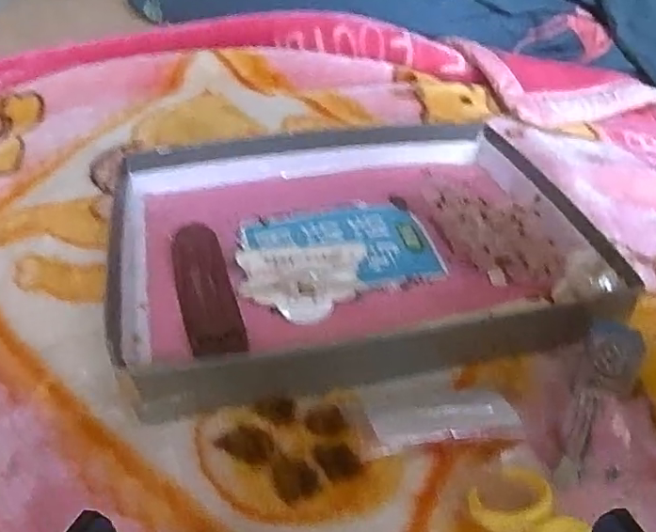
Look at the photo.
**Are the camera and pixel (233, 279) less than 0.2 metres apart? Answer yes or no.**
No.

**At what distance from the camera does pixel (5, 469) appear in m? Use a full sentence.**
The camera is separated from pixel (5, 469) by 0.24 metres.

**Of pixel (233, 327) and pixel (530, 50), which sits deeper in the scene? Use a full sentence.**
Comparing pixel (530, 50) and pixel (233, 327), the more distant object is pixel (530, 50).

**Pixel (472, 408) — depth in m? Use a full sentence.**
The distance from the camera to pixel (472, 408) is 0.26 metres.

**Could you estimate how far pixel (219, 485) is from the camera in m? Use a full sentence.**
The depth at pixel (219, 485) is 0.24 metres.

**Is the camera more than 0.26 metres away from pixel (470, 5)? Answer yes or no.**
Yes.

